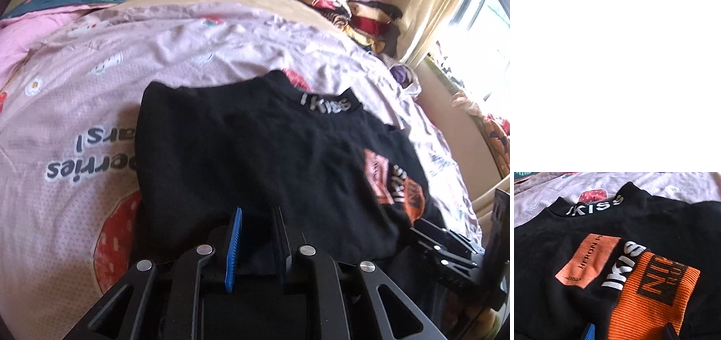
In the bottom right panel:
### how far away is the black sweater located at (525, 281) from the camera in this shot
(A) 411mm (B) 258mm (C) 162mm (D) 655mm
(C)

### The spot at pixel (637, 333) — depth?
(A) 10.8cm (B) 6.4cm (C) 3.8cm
(A)

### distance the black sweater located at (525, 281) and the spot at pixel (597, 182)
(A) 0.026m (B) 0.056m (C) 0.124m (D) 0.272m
(D)

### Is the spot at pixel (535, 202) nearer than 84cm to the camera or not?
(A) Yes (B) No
(A)

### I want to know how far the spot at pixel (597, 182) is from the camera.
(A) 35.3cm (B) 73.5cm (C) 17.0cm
(A)

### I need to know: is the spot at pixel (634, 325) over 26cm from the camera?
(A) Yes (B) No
(B)

